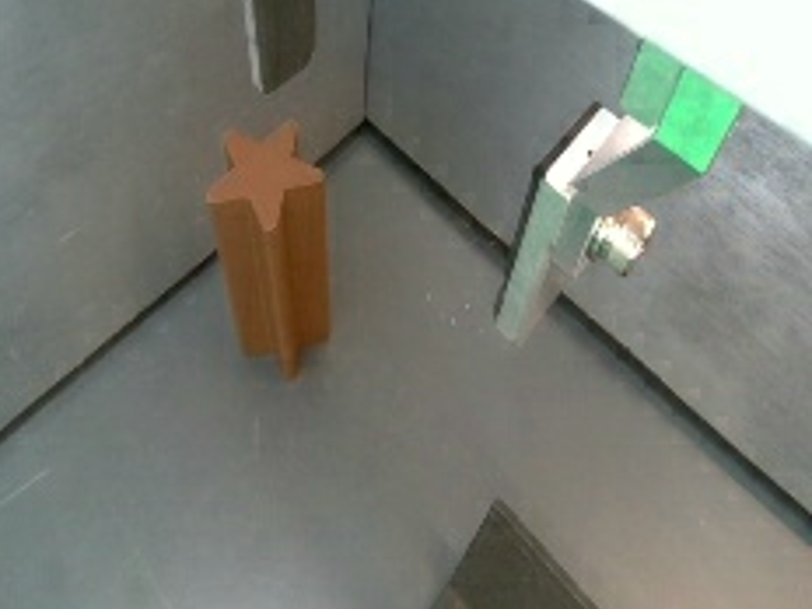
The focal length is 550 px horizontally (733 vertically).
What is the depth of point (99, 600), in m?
0.263
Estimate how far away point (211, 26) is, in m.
0.346
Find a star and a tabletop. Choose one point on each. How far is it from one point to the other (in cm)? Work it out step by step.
Star: at (274, 253), depth: about 24.8 cm
Tabletop: at (127, 530), depth: about 27.9 cm
Gap in the image plane: about 13.2 cm
Depth gap = 27.9 - 24.8 = 3.1 cm
Distance = sqrt(gap in the image plane^2 + depth gap^2) = sqrt(13.2^2 + 3.1^2) = 13.6 cm
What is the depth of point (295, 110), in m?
0.379
